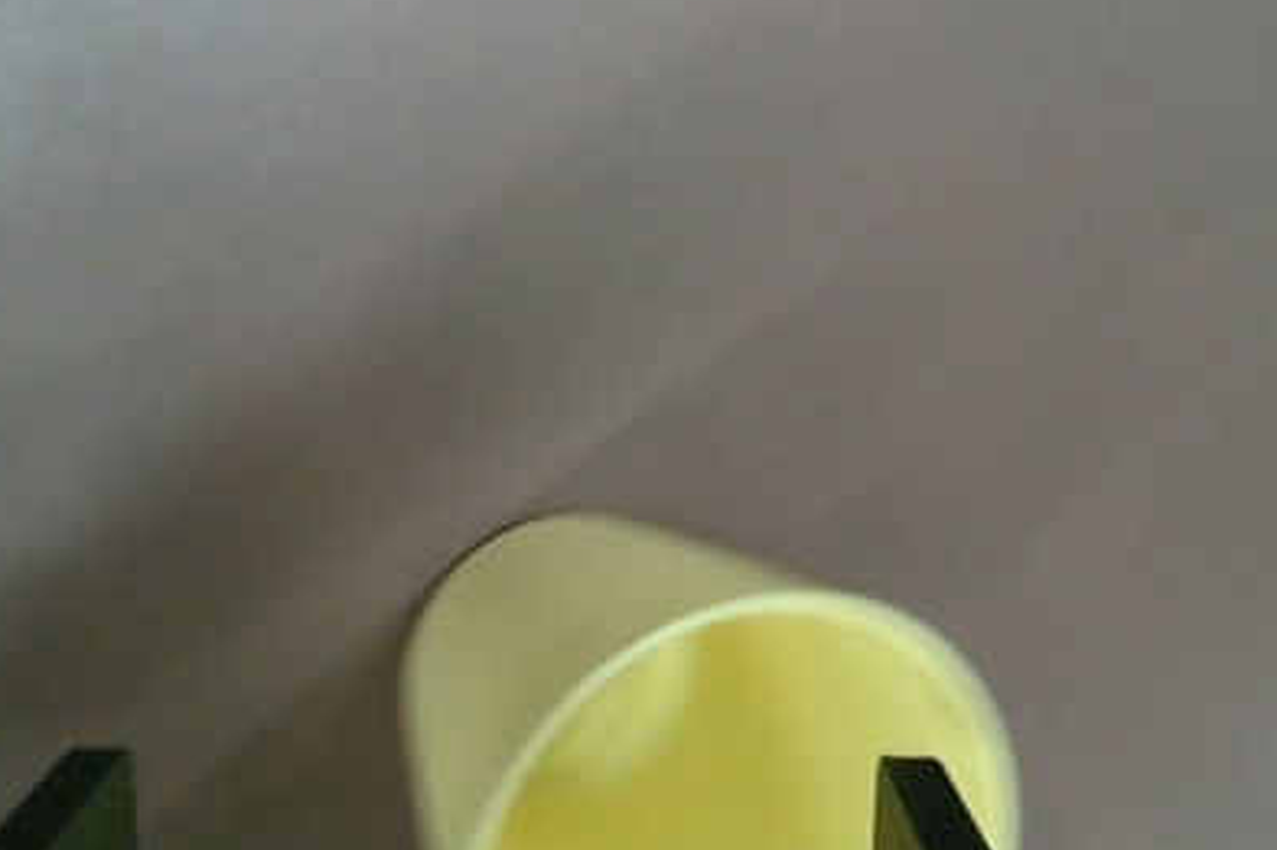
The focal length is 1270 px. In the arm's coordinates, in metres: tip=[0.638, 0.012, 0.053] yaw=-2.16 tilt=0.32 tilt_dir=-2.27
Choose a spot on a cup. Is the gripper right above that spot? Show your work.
Cup: at (656, 718)
Where the gripper would land: (459, 684)
Offset right in the image ≈ 0.041 m
Offset up in the image ≈ -0.022 m
Image right, in the arm's axes = (cos(yaw), sin(yaw)) = (cos(-2.16), sin(-2.16)) = (-0.556, -0.831)
Image up, in the arm's axes = (-sin(yaw), cos(yaw)) = (0.831, -0.556)
Move = offset right · image right + offset up · image up = 0.041 · (-0.556, -0.831) + (-0.022) · (0.831, -0.556) = (-0.041, -0.022) m
Target = tip + move = (0.638, 0.012) + (-0.041, -0.022) = (0.597, -0.010) m
Distance to move = √((-0.041)² + (-0.022)²) = 0.047 m
Lined up (within 0.02 m)? 0.047 ≥ 0.02, so no
